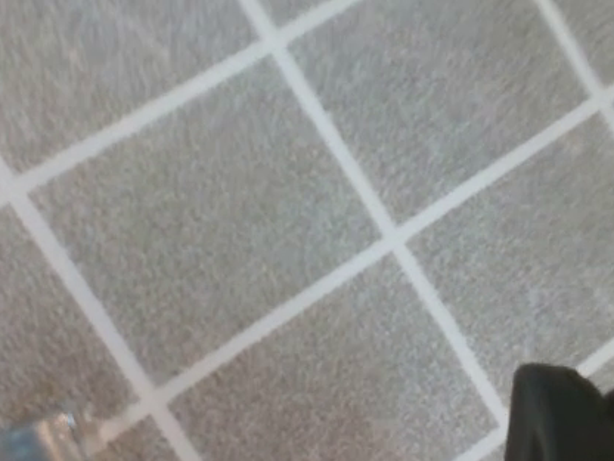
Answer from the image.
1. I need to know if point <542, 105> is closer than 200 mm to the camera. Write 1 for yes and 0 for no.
1
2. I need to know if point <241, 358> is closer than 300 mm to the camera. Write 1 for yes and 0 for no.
1
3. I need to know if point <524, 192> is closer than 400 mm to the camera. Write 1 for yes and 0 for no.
1
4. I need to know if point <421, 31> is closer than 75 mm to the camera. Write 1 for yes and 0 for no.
0
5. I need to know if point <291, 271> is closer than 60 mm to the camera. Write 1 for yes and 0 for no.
0
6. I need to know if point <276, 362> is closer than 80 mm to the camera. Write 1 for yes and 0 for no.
0
